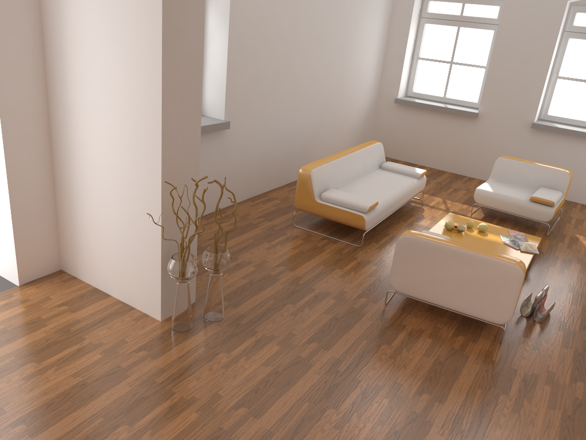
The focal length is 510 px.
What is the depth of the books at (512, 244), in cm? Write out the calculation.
Edges: (503, 241), (520, 248)
Real size ~ 18.8 cm
Apparent size = sqrt((520 - 503)**2 + (248 - 241)**2) = 18 px
Depth = focal length * real size / apparent size = 510 * 18.8 / 18 = 532.7 cm
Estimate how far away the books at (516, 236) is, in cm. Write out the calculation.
Edges: (508, 230), (528, 241)
Real size ~ 24.8 cm
Apparent size = sqrt((528 - 508)**2 + (241 - 230)**2) = 23 px
Depth = focal length * real size / apparent size = 510 * 24.8 / 23 = 549.9 cm
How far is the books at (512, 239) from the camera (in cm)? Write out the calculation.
Edges: (501, 239), (525, 237)
Real size ~ 25.0 cm
Apparent size = sqrt((525 - 501)**2 + (239 - 237)**2) = 24 px
Depth = focal length * real size / apparent size = 510 * 25.0 / 24 = 531.2 cm
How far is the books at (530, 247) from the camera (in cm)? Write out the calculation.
Edges: (518, 241), (539, 253)
Real size ~ 23.9 cm
Apparent size = sqrt((539 - 518)**2 + (253 - 241)**2) = 24 px
Depth = focal length * real size / apparent size = 510 * 23.9 / 24 = 507.9 cm
